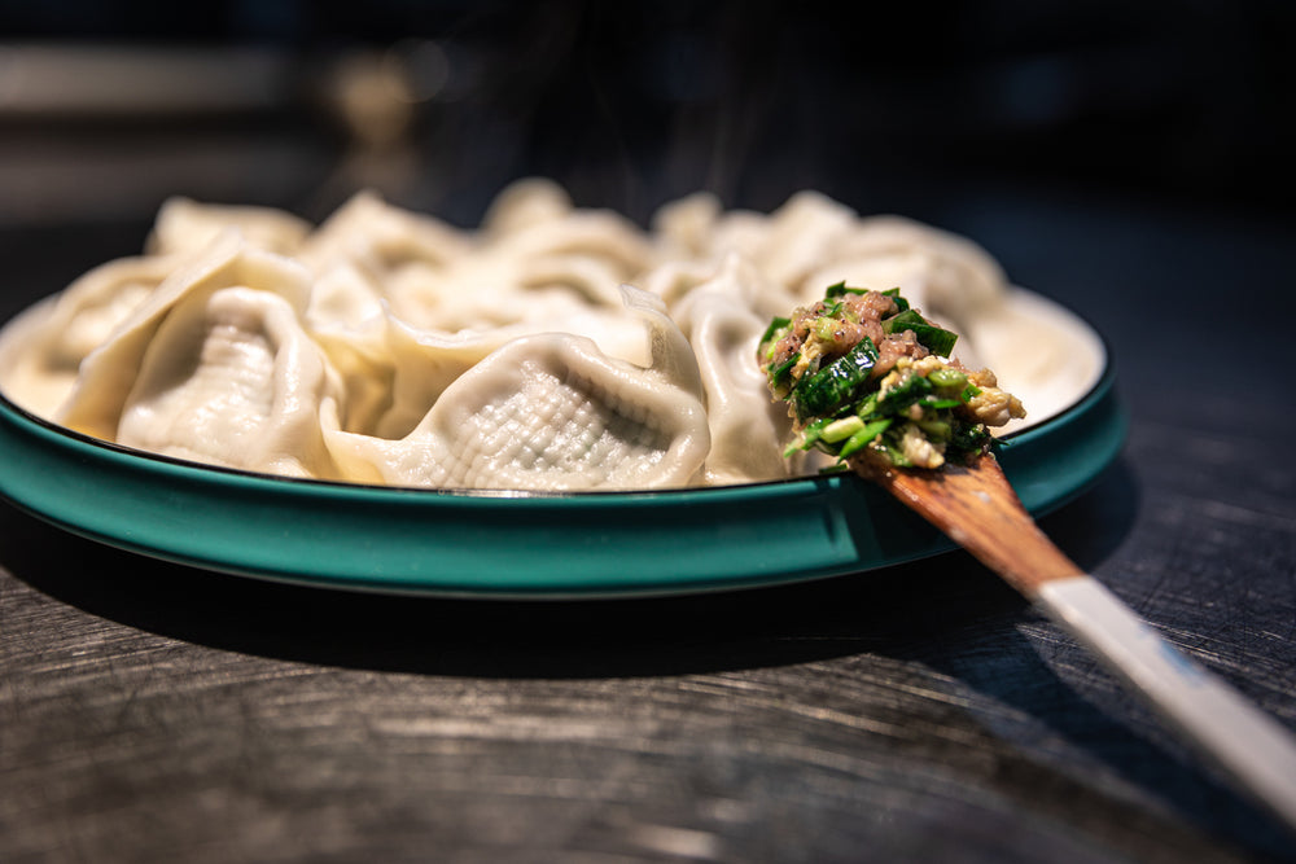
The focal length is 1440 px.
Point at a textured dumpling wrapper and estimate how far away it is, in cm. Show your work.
Location: (555, 419)
Edge pixels: (335, 457), (700, 393)
Apparent size = sqrt((700 - 335)^2 + (457 - 393)^2) = 371 px
Physical size: about 6.8 cm
Depth = focal length * physical size / apparent size = 1440 * 6.8 / 371 = 26.4 cm
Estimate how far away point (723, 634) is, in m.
0.25
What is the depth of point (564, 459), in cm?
26.2
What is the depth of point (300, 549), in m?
0.23
